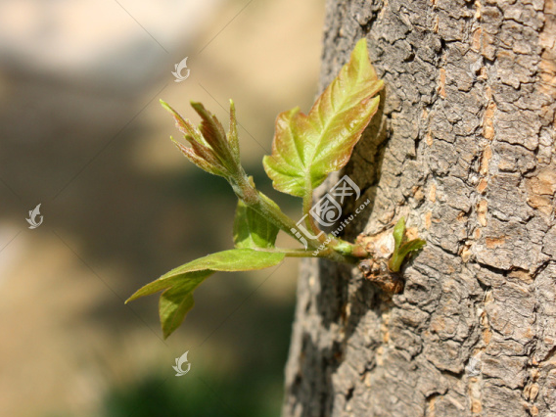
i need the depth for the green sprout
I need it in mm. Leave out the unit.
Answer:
192
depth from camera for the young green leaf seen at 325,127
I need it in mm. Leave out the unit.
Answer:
188
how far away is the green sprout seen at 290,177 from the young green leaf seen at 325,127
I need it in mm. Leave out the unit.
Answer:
15
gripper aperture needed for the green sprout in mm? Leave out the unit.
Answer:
73
